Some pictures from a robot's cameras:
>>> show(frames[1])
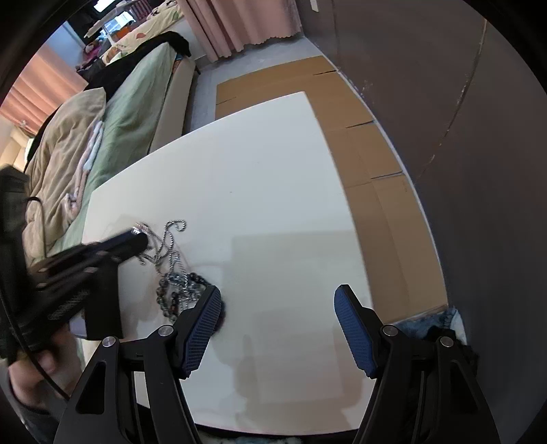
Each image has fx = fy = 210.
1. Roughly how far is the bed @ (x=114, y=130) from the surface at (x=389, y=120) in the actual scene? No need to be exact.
around 35 inches
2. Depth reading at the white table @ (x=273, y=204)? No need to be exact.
around 7 inches
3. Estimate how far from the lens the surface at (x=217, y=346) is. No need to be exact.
around 6 inches
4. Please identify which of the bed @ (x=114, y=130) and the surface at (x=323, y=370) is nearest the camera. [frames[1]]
the surface at (x=323, y=370)
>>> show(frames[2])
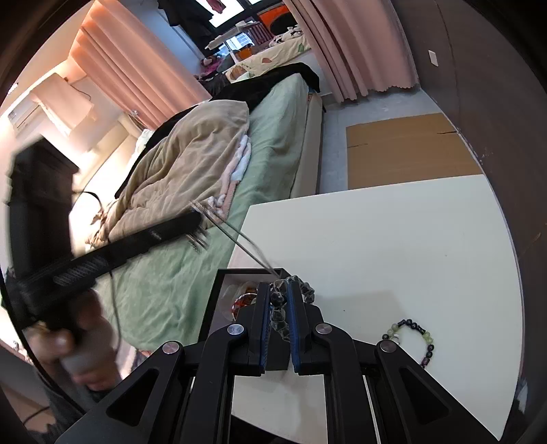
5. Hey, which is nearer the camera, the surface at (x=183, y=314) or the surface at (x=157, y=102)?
the surface at (x=183, y=314)
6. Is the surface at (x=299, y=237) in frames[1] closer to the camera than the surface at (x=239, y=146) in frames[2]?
yes
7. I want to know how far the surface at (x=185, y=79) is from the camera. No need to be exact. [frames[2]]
around 52 inches
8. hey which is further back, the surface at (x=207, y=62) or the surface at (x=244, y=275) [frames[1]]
the surface at (x=207, y=62)
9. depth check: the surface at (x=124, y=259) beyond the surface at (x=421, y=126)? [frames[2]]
no
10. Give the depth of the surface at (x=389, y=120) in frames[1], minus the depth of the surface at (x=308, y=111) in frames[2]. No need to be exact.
-14 inches
